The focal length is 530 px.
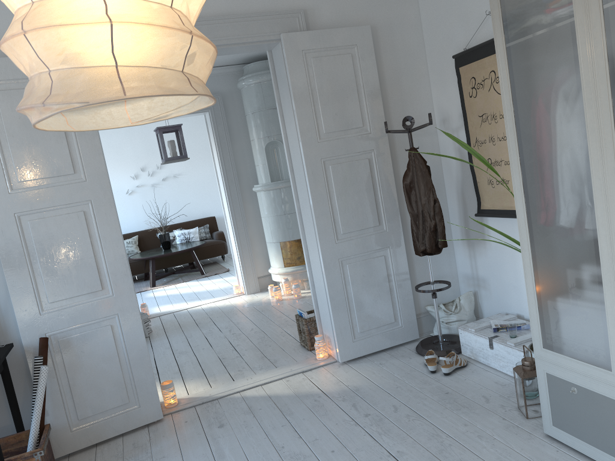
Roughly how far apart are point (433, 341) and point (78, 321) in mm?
2414

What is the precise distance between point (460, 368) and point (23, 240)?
9.10 ft

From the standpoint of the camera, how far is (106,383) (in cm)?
329

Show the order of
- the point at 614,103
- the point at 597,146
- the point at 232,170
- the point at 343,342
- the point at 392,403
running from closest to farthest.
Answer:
the point at 597,146, the point at 392,403, the point at 343,342, the point at 614,103, the point at 232,170

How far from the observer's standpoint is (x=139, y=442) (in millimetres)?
3231

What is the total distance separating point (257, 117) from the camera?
6217 millimetres

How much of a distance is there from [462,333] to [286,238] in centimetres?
307

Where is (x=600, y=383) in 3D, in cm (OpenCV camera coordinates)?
(118, 58, 215)

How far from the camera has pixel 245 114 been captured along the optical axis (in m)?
6.43

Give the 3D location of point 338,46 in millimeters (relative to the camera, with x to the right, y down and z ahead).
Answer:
(214, -1344, 3691)

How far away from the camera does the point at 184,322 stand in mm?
5938

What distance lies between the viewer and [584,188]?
4186mm

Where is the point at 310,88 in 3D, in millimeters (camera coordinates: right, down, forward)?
(18, -1038, 3640)

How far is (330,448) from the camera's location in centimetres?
277

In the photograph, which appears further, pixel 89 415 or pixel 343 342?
pixel 343 342

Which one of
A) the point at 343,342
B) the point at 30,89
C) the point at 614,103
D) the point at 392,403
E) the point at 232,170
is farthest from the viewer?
the point at 232,170

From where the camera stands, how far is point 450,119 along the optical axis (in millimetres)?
3907

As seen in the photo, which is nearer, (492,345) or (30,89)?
(30,89)

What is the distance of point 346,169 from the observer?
3771 millimetres

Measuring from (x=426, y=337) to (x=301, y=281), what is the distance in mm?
2568

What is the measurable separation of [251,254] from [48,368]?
390cm

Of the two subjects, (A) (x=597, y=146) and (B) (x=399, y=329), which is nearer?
(A) (x=597, y=146)

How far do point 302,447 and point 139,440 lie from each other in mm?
1098
